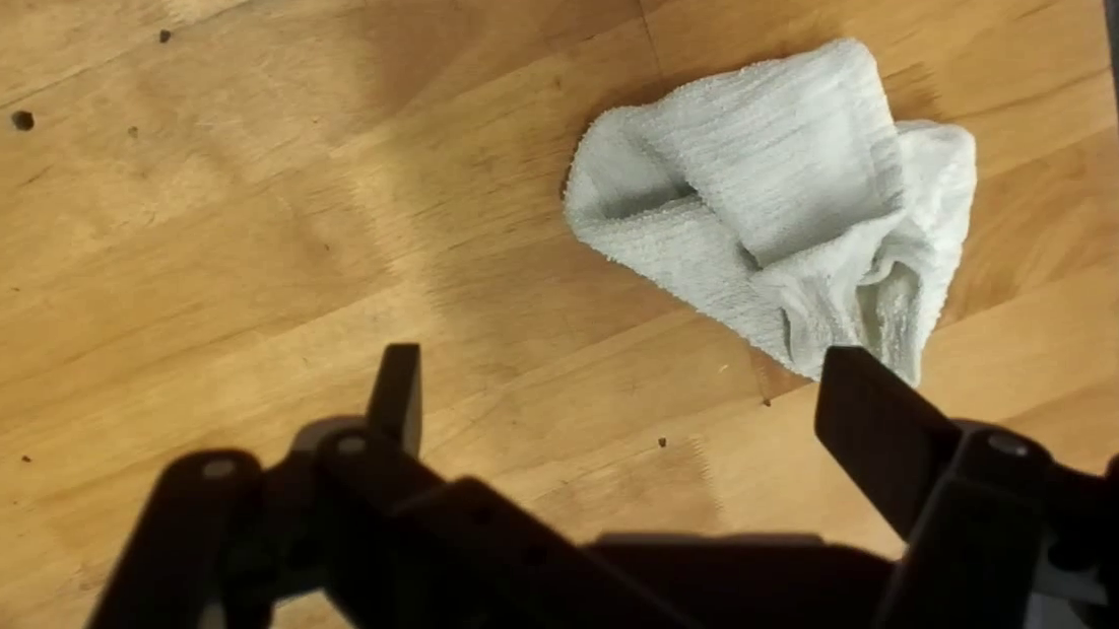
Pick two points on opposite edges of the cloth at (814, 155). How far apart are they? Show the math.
Actual span ≈ 14.1 cm
Opposite edges: (713, 319), (875, 58)
Apparent span = √((875 - 713)² + (319 - 58)²) = 307 px
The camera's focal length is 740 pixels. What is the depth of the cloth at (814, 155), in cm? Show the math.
Depth = focal length × actual span / apparent span = 740 × 14.1 / 307 = 34.0 cm
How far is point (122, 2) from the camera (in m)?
0.335
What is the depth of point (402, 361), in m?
0.143
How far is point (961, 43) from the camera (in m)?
0.384
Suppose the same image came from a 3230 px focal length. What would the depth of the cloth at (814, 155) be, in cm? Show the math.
Depth = focal length × actual span / apparent span = 3230 × 14.1 / 307 = 148.3 cm
